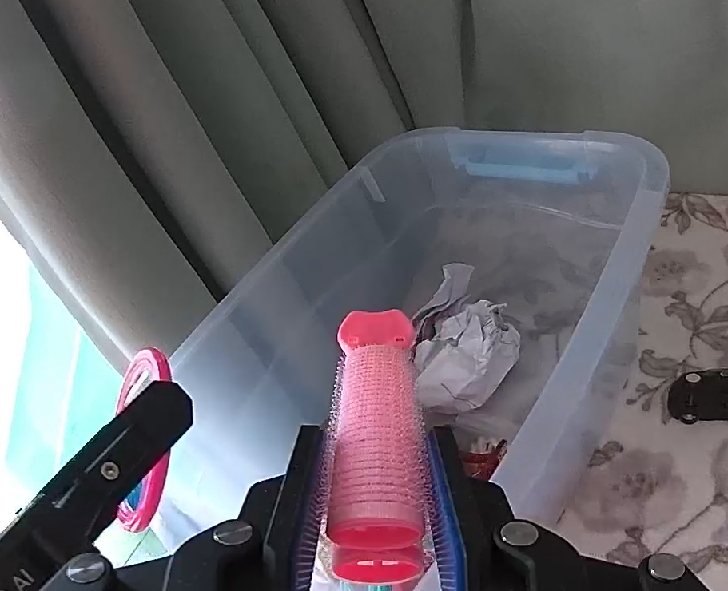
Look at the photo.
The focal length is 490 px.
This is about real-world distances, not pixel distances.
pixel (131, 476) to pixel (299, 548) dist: 3 inches
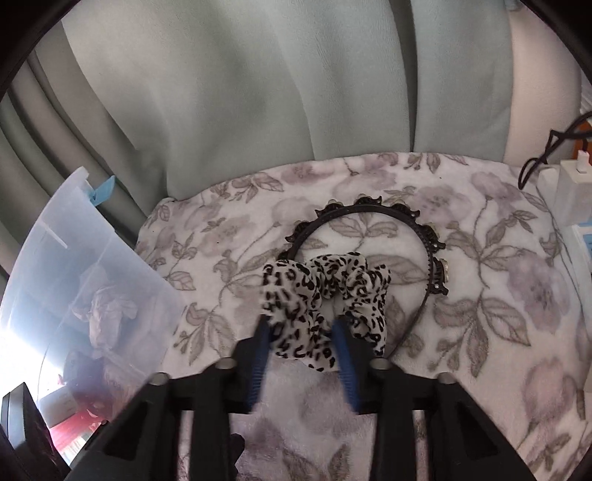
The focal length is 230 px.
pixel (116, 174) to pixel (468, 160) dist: 21 inches
